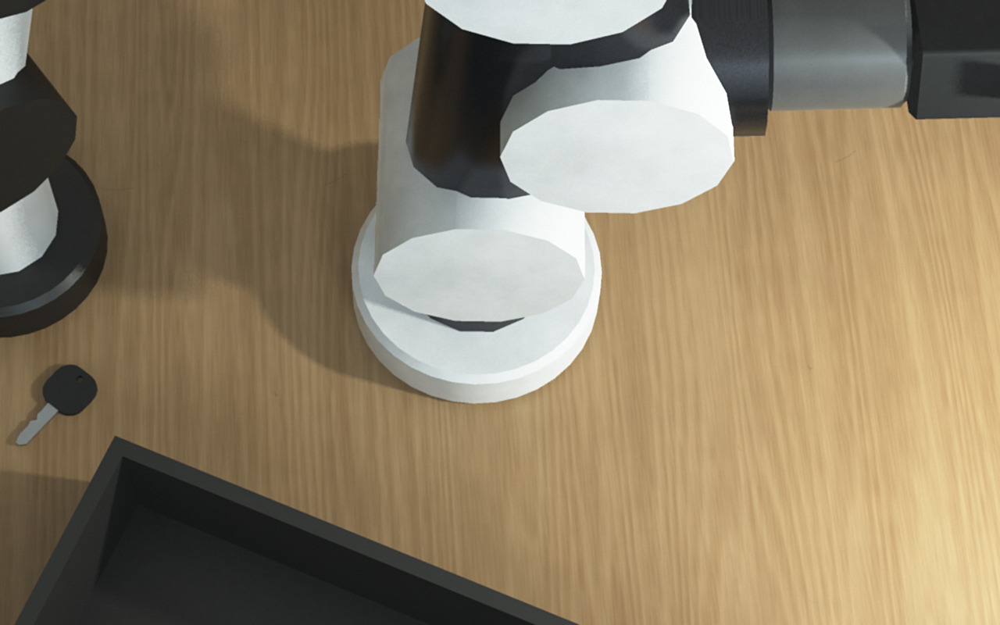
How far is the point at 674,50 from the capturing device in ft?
3.424

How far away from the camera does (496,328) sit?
4.231 feet

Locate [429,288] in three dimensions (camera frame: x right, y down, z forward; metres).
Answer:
(-0.037, -0.012, 1.202)

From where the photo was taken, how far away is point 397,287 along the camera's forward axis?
3.940ft

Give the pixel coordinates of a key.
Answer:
(62, 398)

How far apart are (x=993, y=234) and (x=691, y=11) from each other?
382 millimetres

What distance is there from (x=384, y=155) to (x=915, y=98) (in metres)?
0.282

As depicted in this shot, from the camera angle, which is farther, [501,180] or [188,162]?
[188,162]

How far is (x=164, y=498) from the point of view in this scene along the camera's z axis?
4.084 feet

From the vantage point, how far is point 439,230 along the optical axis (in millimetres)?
1145

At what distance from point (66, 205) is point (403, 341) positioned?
0.692ft

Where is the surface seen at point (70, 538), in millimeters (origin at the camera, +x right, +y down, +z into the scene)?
(-221, 117, 1190)

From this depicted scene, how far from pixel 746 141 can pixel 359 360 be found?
273mm

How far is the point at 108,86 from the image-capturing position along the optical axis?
1393 mm

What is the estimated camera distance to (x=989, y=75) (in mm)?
1062

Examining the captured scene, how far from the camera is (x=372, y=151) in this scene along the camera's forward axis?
1.380 m

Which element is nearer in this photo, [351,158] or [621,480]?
[621,480]

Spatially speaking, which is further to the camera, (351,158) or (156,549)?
(351,158)
